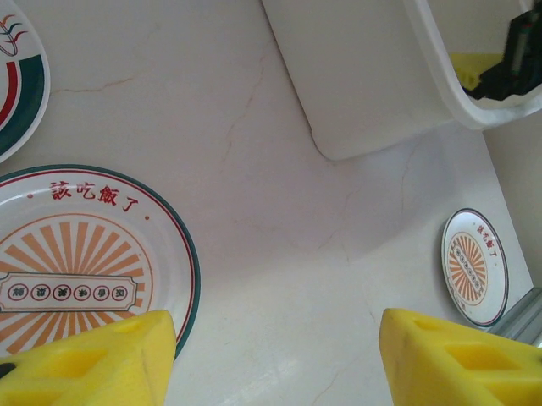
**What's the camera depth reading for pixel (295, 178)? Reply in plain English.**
It's 0.376m away.

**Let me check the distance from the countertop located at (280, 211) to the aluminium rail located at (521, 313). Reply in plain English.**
About 0.522m, straight-line.

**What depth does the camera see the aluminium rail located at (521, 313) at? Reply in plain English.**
About 0.583m.

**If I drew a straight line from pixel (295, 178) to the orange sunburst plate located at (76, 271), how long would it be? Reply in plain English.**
0.230m

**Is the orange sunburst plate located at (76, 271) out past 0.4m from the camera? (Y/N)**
N.

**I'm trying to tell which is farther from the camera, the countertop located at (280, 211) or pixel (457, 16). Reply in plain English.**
The more distant is pixel (457, 16).

